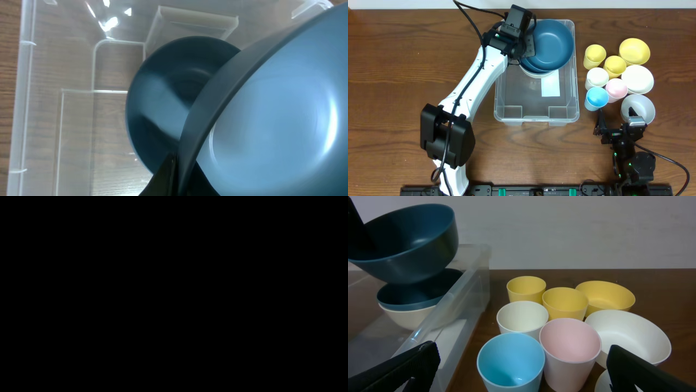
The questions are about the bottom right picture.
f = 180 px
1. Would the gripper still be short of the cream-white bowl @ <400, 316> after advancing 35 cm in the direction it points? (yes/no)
No.
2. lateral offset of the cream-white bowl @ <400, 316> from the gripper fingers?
Roughly 214 mm to the left.
